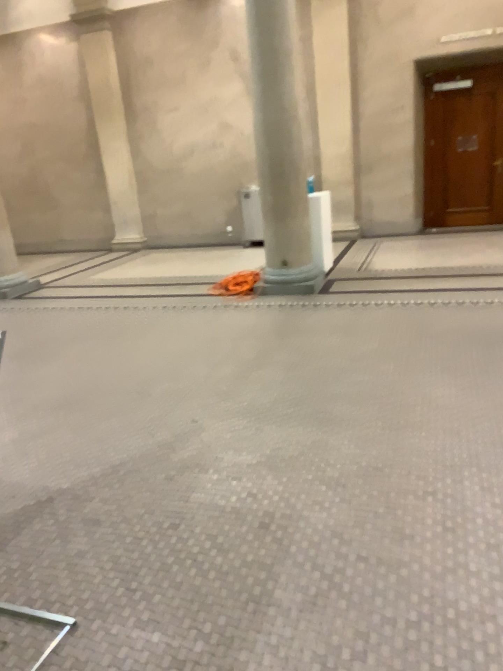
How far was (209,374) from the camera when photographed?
160 inches

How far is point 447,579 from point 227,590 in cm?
80

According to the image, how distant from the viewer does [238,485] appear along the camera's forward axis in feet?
8.71

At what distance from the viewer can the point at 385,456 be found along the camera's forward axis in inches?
109

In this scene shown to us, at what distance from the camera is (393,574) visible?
2016 millimetres

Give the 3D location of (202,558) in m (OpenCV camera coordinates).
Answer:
(-0.19, 0.92, 2.19)

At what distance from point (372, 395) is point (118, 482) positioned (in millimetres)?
1629

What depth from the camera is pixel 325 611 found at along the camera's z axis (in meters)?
1.88

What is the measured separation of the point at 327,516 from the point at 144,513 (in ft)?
2.72

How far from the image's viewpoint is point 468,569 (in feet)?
6.57

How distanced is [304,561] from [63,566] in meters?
0.97

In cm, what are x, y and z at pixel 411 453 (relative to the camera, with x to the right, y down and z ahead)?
(81, 63, 277)

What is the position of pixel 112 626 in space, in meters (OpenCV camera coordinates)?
(-0.48, 1.04, 1.90)

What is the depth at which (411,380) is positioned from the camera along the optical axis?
362 cm

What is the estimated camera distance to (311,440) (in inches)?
118

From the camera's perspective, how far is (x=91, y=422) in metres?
3.48

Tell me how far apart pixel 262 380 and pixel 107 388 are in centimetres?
113

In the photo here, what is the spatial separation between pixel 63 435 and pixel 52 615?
150cm
